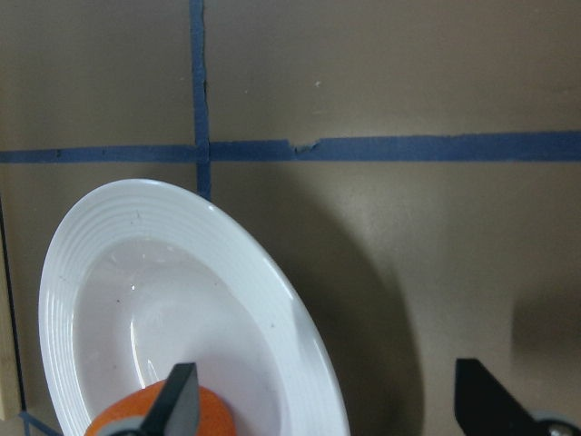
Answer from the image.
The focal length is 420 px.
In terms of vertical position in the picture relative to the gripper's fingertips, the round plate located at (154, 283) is further up.
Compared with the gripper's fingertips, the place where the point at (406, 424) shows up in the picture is lower.
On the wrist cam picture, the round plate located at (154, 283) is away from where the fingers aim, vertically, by 1 centimetre up.
